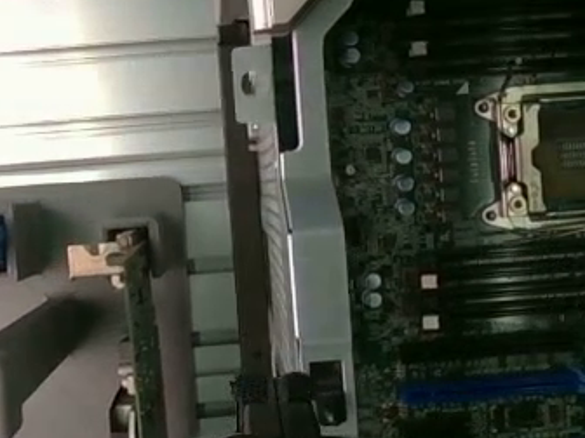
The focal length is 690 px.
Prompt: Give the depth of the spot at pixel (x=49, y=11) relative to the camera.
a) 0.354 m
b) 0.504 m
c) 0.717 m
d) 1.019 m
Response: a

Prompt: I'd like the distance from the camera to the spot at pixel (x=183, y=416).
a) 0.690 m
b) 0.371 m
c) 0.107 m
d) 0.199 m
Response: b

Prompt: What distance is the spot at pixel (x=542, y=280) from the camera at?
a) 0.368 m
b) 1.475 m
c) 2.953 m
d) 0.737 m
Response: a

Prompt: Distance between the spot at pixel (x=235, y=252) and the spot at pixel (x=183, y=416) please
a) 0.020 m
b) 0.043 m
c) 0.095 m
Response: c

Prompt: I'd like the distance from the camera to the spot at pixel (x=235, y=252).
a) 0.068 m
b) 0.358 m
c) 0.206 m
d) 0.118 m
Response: b

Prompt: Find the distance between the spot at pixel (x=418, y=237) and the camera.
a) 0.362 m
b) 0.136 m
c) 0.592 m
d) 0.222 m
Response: a

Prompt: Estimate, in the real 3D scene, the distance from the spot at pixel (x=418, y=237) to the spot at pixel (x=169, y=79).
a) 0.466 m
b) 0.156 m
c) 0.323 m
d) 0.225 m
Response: b

